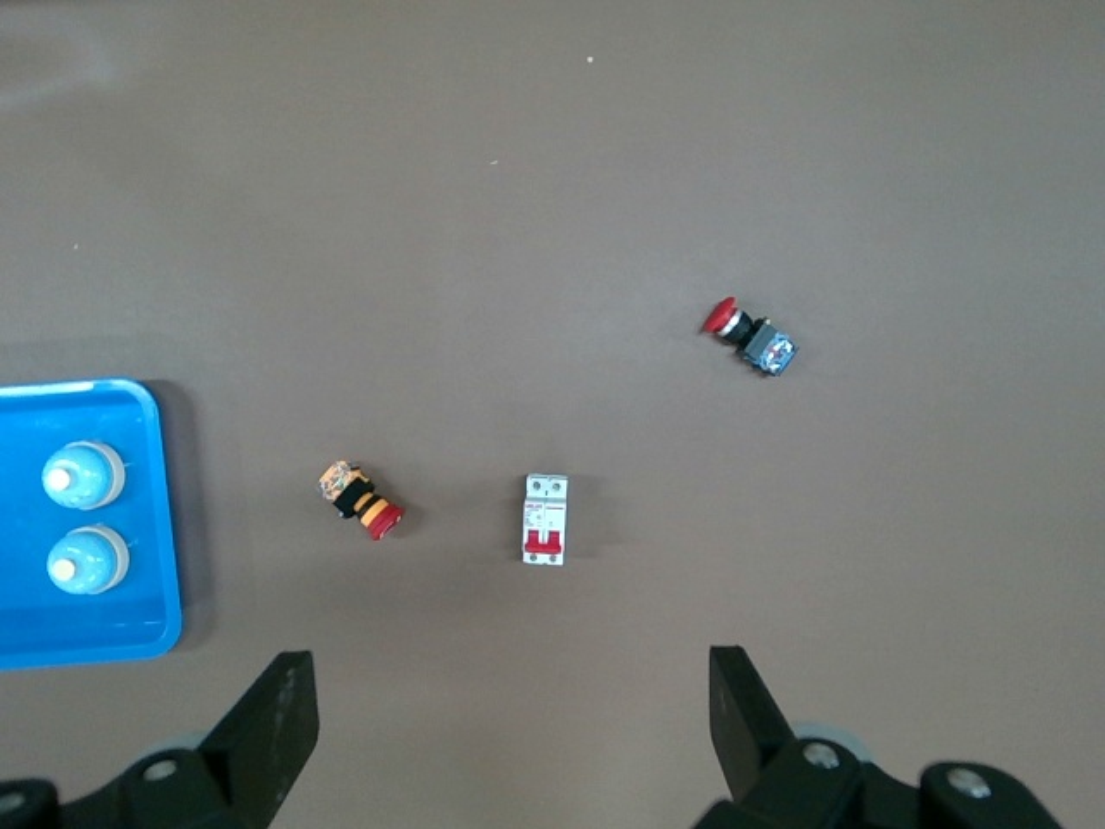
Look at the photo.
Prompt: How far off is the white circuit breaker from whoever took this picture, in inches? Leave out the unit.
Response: 22.6

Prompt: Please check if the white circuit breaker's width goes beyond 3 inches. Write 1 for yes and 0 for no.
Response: 0

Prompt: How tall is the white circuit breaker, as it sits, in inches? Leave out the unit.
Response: 2.6

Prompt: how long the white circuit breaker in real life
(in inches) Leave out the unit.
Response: 3.1

